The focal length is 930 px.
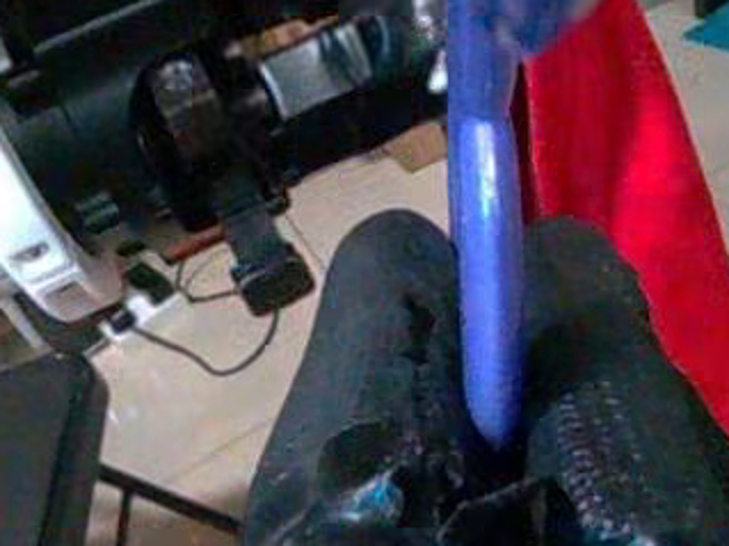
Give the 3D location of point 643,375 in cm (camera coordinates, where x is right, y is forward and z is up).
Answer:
(2.1, 6.9, -0.8)

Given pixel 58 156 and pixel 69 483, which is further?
pixel 69 483

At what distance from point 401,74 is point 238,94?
0.089 ft

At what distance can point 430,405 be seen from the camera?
0.218 ft

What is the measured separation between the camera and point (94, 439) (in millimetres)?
910

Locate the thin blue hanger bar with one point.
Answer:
(485,222)

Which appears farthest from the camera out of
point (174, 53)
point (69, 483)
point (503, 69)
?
point (69, 483)

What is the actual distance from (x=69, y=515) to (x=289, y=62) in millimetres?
789

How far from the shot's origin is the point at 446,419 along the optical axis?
6.7 cm

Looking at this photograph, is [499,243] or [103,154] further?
[103,154]

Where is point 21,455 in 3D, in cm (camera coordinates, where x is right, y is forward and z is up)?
(-31.9, 89.8, -16.8)

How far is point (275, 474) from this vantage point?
0.219ft

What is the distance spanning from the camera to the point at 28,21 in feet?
0.452

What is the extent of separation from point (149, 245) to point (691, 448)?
0.366 feet

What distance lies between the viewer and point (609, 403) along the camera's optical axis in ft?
0.219

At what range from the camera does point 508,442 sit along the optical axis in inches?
2.71

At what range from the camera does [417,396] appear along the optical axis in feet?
0.218
